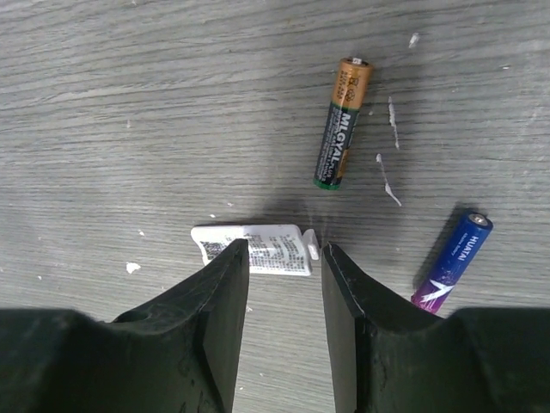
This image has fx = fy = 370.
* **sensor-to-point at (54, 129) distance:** 6.8 inches
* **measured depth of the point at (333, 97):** 4.5 inches
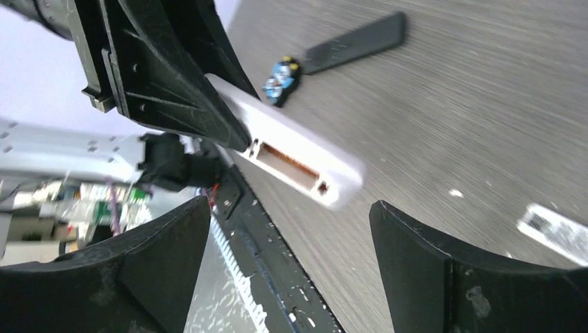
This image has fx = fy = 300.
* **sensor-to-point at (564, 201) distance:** 8.4 inches
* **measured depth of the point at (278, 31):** 20.0 inches
